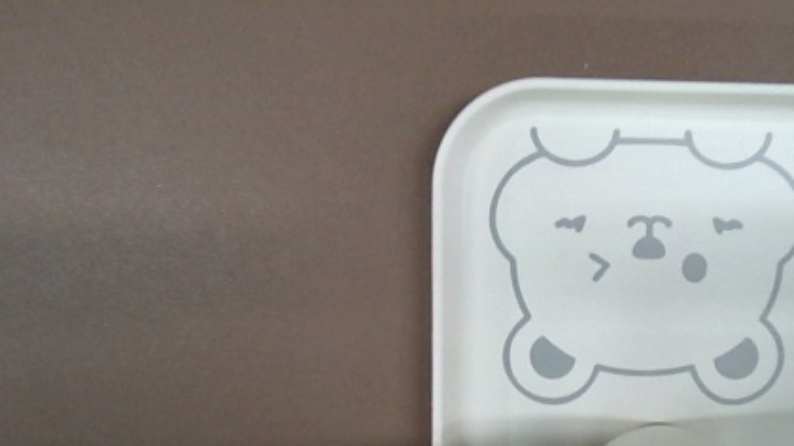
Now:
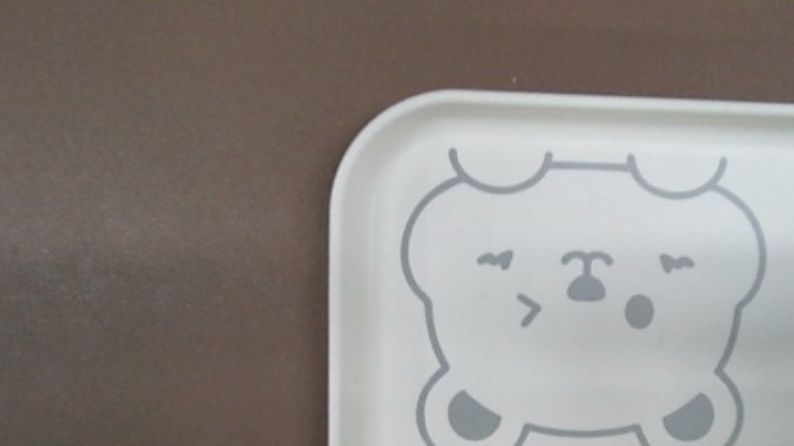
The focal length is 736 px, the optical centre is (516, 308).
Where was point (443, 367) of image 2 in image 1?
[525, 316]
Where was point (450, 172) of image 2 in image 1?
[532, 148]
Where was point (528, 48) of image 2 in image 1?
[597, 37]
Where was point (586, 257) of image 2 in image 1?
[649, 221]
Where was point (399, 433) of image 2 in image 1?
[488, 373]
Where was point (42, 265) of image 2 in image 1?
[182, 232]
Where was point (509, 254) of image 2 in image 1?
[582, 218]
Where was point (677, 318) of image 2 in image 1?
[727, 273]
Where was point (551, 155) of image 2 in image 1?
[618, 132]
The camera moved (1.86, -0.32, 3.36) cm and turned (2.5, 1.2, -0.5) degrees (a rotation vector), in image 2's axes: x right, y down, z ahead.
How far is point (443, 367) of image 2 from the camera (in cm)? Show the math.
In image 1: (525, 316)
Lens distortion: small
With the camera's turn undone = (525, 316) rotated by (-2.5, -1.2, 0.5) degrees = (509, 348)
Shift in x = 509 − 443 = 66 px
Pixels from centre = 509 − 516 = -7 px
Depth = (focal length × move right − pixels from centre × move ahead) / shift = (736 × 1.86 − (-7) × 3.36) / 66 = (1368.96 − (-23.52)) / 66 = 1392.48 / 66 = 21.1 cm
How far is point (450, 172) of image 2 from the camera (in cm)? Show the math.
In image 1: (532, 148)
Lens distortion: small
With the camera's turn undone = (532, 148) rotated by (-2.5, -1.2, 0.5) degrees = (518, 181)
Shift in x = 518 − 450 = 68 px
Pixels from centre = 518 − 516 = 2 px
Depth = (focal length × move right − pixels from centre × move ahead) / shift = (736 × 1.86 − 2 × 3.36) / 68 = (1368.96 − 6.72) / 68 = 1362.24 / 68 = 20.0 cm
